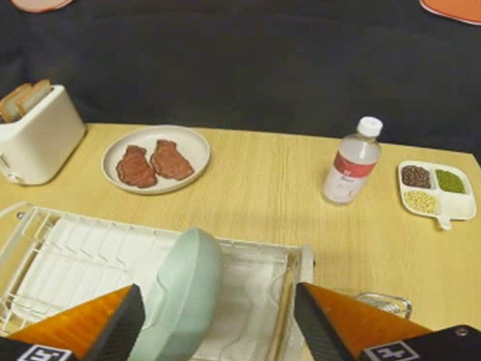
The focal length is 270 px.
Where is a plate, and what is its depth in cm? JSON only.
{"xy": [189, 142], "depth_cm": 54.0}
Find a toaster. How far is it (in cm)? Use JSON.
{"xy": [29, 145], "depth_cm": 43.7}
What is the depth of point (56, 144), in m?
0.505
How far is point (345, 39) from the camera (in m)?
0.435
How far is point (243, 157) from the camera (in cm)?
51.8
